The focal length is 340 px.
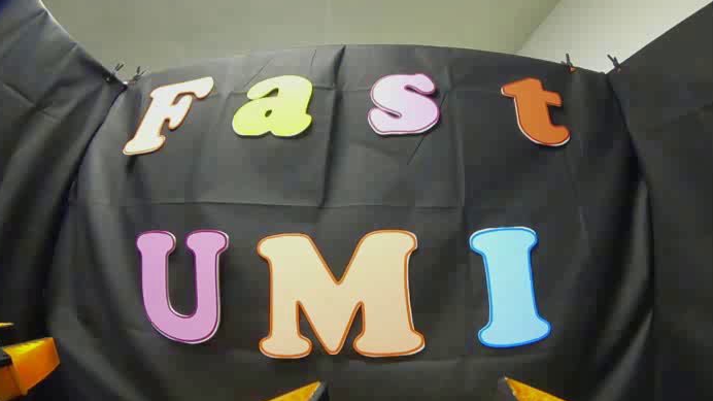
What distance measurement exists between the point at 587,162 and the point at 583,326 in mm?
492

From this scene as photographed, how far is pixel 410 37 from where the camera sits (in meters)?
2.344

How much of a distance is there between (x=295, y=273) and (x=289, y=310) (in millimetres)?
94

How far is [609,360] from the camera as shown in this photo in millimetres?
522

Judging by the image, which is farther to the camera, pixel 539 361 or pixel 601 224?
pixel 601 224

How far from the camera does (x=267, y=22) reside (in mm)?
2012

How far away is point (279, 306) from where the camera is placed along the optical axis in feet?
2.222

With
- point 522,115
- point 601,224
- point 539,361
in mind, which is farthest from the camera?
point 522,115

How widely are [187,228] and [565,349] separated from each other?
3.050 feet

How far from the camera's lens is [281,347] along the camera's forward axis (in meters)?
0.648

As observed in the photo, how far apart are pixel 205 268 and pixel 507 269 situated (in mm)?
674

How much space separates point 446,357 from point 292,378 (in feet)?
1.149

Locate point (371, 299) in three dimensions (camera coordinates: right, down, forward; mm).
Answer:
(28, 238, 673)

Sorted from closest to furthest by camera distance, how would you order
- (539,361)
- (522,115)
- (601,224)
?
(539,361), (601,224), (522,115)

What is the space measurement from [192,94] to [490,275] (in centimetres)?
98.1

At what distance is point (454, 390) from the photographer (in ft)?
1.873

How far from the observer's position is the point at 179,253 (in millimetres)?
688

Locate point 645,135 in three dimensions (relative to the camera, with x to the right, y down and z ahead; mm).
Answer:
(832, -260, 685)

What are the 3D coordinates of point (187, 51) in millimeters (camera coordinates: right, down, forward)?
(-1377, -1346, 2090)

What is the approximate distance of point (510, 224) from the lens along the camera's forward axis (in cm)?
69.0

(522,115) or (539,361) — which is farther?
(522,115)

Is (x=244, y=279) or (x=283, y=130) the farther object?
(x=283, y=130)

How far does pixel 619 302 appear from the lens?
566mm
